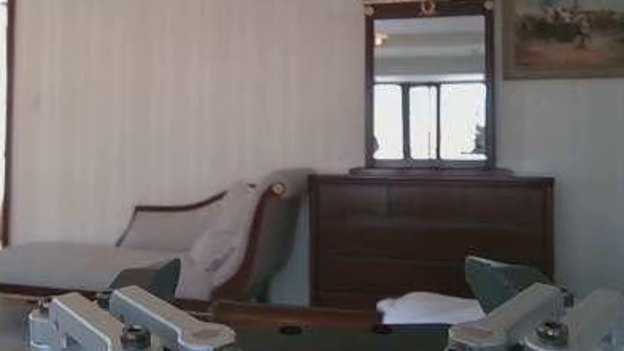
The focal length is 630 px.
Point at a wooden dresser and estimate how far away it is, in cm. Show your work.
Location: (394, 234)
Opposite edges: (310, 239), (551, 239)
Apparent size = 551 - 310 = 241 px
Actual size ~ 115.1 cm
Depth = focal length * actual size / apparent size = 630 * 115.1 / 241 = 300.9 cm
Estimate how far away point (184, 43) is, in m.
3.90
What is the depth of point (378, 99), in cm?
356.0
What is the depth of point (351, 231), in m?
3.13
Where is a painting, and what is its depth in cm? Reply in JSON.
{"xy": [575, 19], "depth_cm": 335.5}
